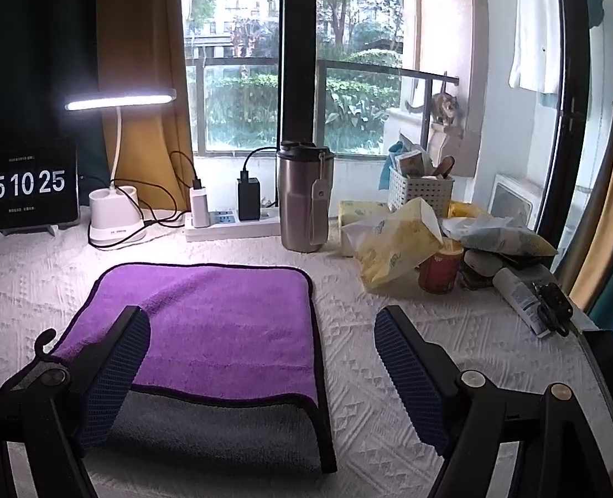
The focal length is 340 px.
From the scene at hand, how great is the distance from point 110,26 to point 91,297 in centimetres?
43.9

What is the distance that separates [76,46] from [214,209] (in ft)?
1.399

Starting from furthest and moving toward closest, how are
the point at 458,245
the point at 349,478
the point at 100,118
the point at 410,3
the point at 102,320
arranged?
the point at 410,3 > the point at 100,118 > the point at 458,245 > the point at 102,320 > the point at 349,478

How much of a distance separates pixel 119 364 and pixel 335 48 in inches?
88.51

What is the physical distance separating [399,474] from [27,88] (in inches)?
32.38

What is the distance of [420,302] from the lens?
428 mm

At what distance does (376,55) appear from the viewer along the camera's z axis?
6.427 feet

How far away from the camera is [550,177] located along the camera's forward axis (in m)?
0.834

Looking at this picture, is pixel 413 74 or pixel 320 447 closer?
pixel 320 447

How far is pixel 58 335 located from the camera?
1.017 ft

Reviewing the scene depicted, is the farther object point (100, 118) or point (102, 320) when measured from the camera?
point (100, 118)

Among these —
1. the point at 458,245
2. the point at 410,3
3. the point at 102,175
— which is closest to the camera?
the point at 458,245

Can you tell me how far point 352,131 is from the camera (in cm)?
224.4

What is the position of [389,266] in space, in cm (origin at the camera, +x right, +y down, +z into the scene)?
(10.4, 2.3, 41.7)

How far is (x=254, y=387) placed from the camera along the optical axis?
29.3 centimetres

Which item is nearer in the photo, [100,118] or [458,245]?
[458,245]

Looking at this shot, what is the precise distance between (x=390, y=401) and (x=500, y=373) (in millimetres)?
131

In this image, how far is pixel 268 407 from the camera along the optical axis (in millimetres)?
266

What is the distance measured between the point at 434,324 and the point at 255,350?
212 millimetres

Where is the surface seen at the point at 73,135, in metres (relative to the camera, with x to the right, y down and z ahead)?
(-0.453, -0.216, 0.526)

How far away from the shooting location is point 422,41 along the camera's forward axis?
2258 millimetres

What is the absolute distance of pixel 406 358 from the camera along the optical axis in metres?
0.098

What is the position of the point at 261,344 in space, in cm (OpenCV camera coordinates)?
(-4.5, 10.1, 34.7)
